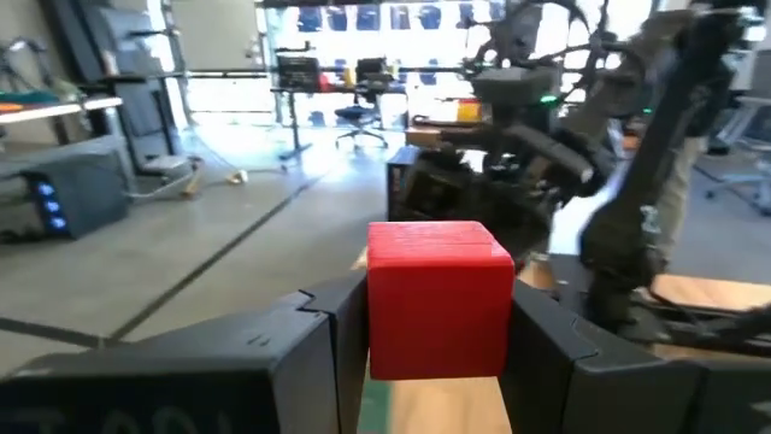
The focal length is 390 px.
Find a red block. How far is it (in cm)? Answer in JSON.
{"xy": [440, 267], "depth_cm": 7.4}
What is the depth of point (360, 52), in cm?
430.9
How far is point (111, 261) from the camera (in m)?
2.437
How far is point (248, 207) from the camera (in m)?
3.184
